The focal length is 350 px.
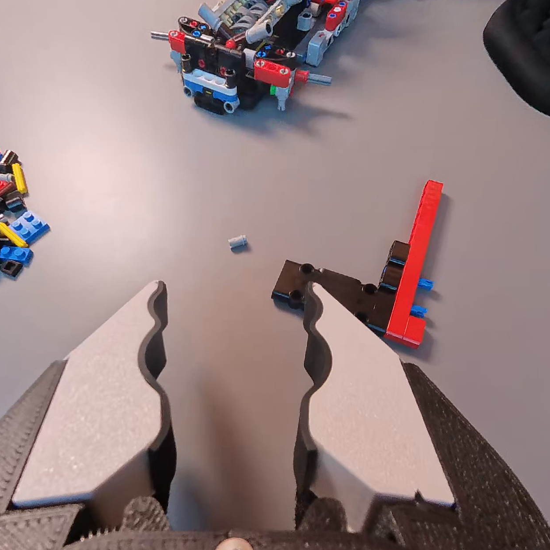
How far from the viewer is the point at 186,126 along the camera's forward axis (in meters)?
0.245

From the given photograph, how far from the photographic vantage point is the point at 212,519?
13.0cm

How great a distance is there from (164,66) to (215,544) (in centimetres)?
30.7

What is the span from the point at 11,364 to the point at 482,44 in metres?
0.375

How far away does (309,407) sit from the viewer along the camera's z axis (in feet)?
0.255

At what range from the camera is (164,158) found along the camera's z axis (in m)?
0.229

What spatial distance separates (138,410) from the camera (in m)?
0.072

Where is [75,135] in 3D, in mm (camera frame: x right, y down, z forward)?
(-134, -91, 235)

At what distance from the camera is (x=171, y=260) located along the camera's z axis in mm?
191

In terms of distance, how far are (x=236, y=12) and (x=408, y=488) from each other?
28.2 centimetres

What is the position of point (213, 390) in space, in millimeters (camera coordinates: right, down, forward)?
(-29, 54, 157)

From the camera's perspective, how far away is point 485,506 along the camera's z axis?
0.061 metres

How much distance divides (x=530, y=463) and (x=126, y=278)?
20.4cm

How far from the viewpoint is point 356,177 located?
229mm

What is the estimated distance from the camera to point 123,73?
0.269m

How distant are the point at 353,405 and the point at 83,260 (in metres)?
0.169

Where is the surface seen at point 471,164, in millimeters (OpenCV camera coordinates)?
(116, -64, 238)
